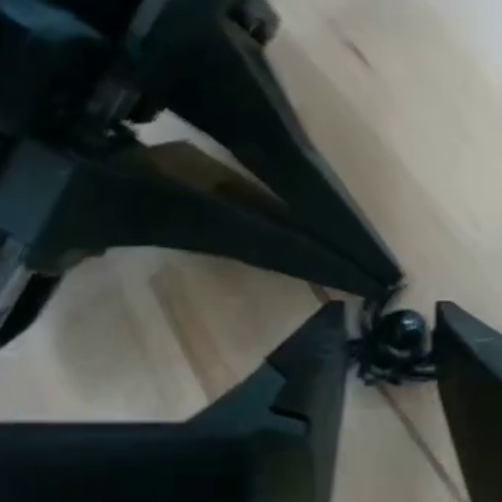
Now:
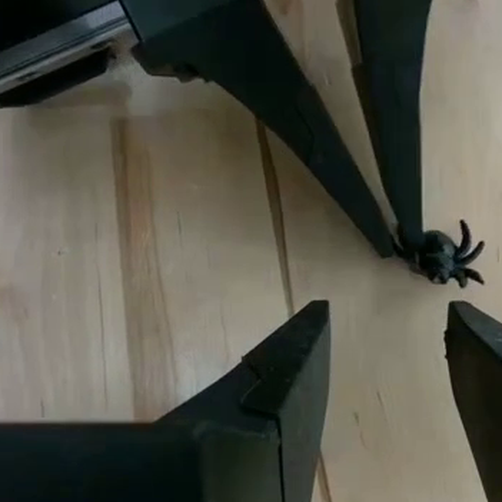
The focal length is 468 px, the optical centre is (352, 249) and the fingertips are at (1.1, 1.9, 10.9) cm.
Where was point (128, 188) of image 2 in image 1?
[186, 335]
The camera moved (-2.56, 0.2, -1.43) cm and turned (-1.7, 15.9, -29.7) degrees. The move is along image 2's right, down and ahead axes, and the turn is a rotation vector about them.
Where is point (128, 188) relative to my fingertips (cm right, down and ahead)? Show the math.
Same point in image 1: (186, 335)
Lens distortion: small
Corrected for the turn = (186, 335) rotated by (1.7, -15.9, 29.7) degrees = (3, 189)
Disparity in x = 3 − 128 = -125 px
Pixels from centre = 3 − 352 = -349 px
Depth = (focal length × move right − pixels from centre × move ahead) ÷ disparity = (468 × (-2.56) − (-349) × (-1.43)) ÷ (-125) = (-1198.08 − 499.07) ÷ (-125) = -1697.15 ÷ (-125) = 13.6 cm
Right of the camera = (x − centre x) × depth ÷ focal length = (128 − 352) × 13.6 ÷ 468 = -6.5 cm
Down from the camera = (y − centre y) × depth ÷ focal length = (188 − 249) × 13.6 ÷ 468 = -1.8 cm
Offset = (right, down, depth) − fingertips = (-6.5, -1.8, 13.6) − (1.1, 1.9, 10.9) = (-7.6, -3.7, 2.7) cm
Between the fingers? no
